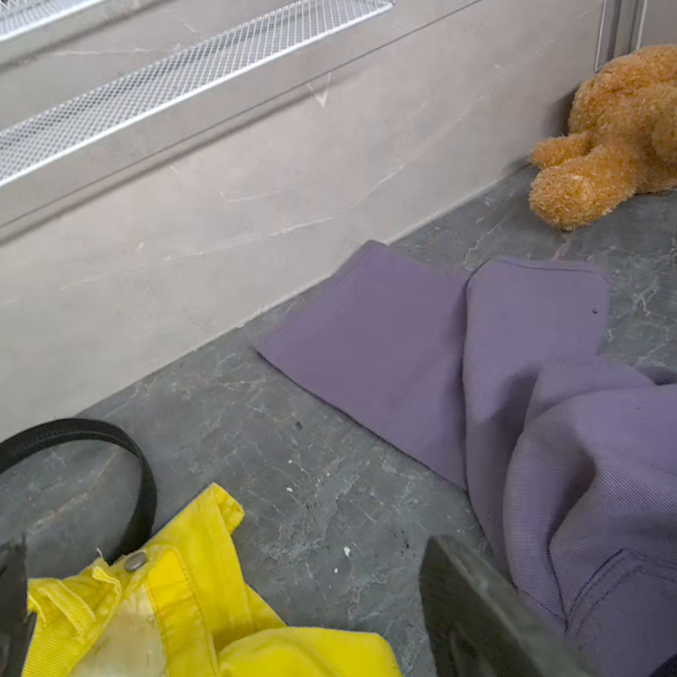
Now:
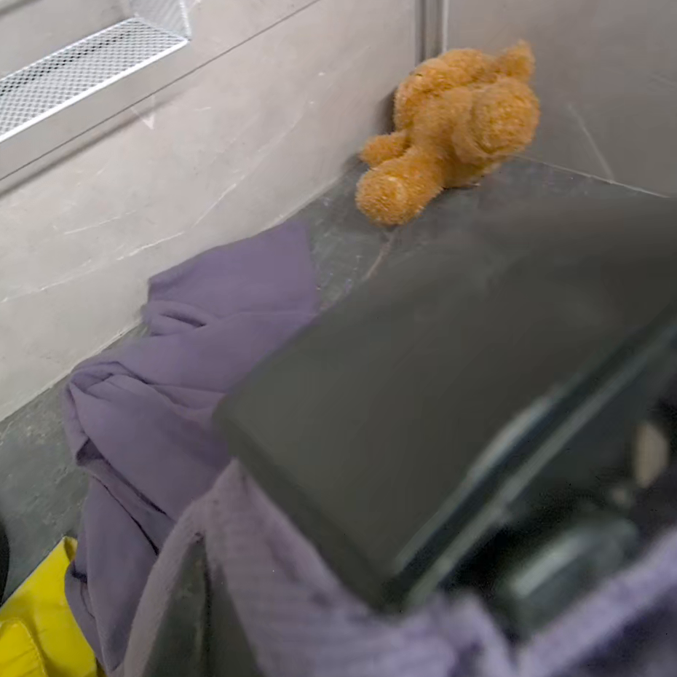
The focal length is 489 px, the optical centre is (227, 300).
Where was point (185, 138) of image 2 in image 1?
[354, 119]
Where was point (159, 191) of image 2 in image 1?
[321, 170]
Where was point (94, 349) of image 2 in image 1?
[237, 321]
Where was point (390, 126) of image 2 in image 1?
[564, 129]
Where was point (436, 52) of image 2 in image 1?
[628, 50]
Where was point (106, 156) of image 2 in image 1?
[278, 128]
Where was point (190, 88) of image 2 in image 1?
[366, 69]
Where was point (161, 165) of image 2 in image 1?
[327, 144]
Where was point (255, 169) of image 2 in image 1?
[417, 159]
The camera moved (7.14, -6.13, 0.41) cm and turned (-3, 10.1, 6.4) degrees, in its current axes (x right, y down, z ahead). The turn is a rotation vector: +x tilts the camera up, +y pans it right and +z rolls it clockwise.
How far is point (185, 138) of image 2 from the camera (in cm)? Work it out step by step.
Match in image 1: (354, 119)
Lens distortion: small, but non-square pixels can throw off triangulation
Estimated depth ≈ 58.0 cm
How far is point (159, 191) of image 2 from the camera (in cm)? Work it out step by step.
Match in image 1: (321, 170)
Lens distortion: small, but non-square pixels can throw off triangulation
Estimated depth ≈ 58.8 cm
